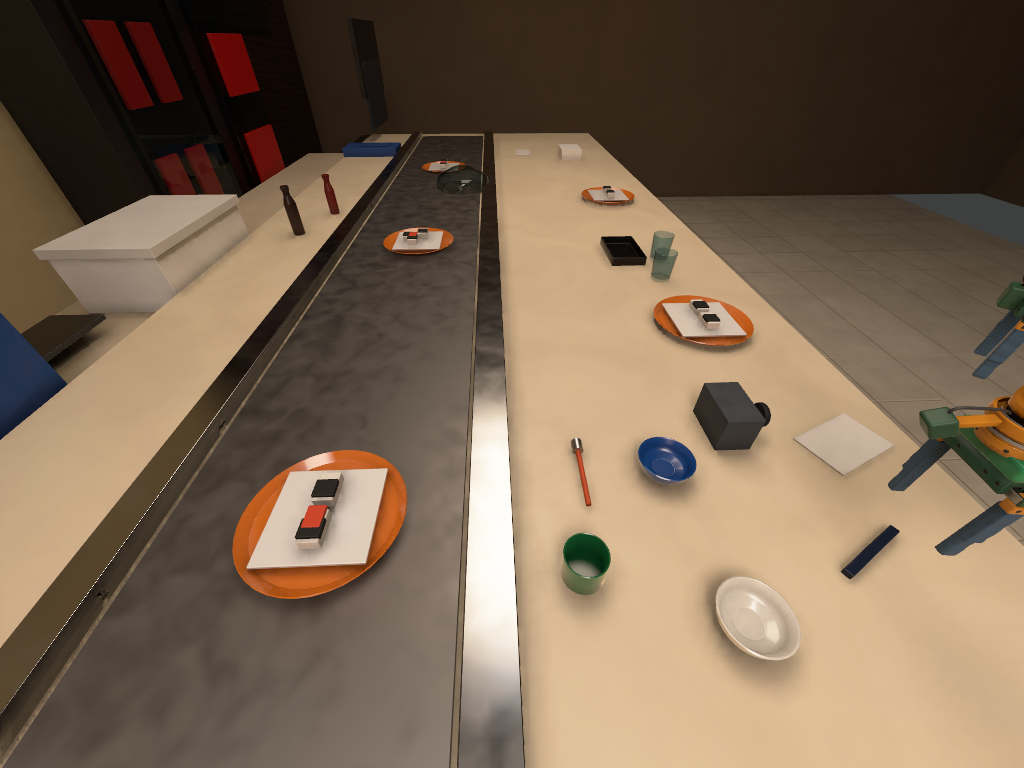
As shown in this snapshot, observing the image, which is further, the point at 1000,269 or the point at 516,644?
the point at 1000,269

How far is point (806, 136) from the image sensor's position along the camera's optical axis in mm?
4681

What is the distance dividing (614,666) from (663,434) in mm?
430

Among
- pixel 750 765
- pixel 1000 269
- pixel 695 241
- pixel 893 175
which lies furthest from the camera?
pixel 893 175

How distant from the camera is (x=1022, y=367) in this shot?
7.995 ft

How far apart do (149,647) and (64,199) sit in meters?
2.129

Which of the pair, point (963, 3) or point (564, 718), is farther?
point (963, 3)

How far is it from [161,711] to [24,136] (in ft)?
7.361

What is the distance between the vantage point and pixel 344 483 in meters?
0.686

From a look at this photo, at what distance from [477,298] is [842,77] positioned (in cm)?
572.1

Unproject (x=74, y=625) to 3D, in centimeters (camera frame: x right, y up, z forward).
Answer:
(-56.3, -31.1, 51.8)

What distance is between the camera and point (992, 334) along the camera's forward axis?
0.731 metres

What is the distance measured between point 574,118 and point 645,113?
0.788 metres

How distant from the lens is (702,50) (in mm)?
4131

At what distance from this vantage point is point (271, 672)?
497 mm

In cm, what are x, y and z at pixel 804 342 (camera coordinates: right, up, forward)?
(76.5, 10.9, 105.5)

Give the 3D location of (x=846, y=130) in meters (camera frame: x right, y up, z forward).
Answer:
(3.865, 2.929, 4.659)

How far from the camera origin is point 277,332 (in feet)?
3.340

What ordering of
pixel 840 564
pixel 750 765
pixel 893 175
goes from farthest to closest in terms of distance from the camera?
1. pixel 893 175
2. pixel 840 564
3. pixel 750 765

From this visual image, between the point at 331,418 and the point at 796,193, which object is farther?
the point at 796,193

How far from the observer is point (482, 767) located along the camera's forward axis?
16.12 inches

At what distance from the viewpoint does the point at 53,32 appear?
1.376 metres

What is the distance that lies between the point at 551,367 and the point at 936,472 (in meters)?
0.749
